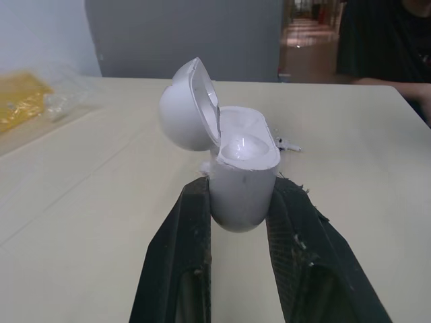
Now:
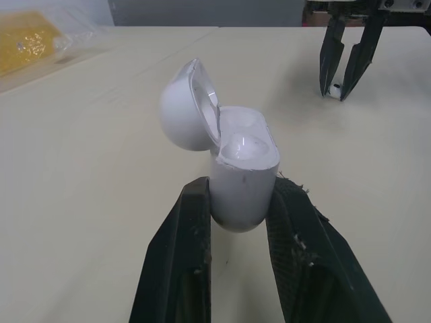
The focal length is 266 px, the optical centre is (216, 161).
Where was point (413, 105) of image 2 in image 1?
[401, 172]
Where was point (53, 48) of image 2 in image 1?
[46, 109]
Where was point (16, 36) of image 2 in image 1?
[10, 100]
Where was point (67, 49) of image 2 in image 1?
[60, 109]
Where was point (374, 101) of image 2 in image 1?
[366, 167]
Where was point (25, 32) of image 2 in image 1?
[18, 96]
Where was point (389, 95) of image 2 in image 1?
[378, 160]
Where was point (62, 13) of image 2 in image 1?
[56, 73]
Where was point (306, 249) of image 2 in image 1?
on the gripper
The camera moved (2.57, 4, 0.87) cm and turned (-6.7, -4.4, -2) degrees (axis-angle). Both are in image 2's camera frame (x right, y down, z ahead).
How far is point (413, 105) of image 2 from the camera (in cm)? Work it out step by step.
Match in image 1: (401, 172)
Lens distortion: small
Corrected for the turn = (401, 172) rotated by (6.7, 4.4, 2) degrees = (433, 148)
Parallax in y = 148 − 105 = 43 px
Pixels from centre = 148 − 161 = -13 px
Depth = (focal length × move down − pixels from centre × move ahead) ÷ parallax = (266 × 4 − (-13) × 0.87) ÷ 43 = (1064 − (-11.31)) ÷ 43 = 1075.31 ÷ 43 = 25.0 cm
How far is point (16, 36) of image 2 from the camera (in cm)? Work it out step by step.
Match in image 1: (10, 100)
Lens distortion: small
Corrected for the turn = (10, 100) rotated by (6.7, 4.4, 2) degrees = (37, 64)
Parallax in y = 64 − 36 = 28 px
Pixels from centre = 64 − 161 = -97 px
Depth = (focal length × move down − pixels from centre × move ahead) ÷ parallax = (266 × 4 − (-97) × 0.87) ÷ 28 = (1064 − (-84.39)) ÷ 28 = 1148.39 ÷ 28 = 41.0 cm
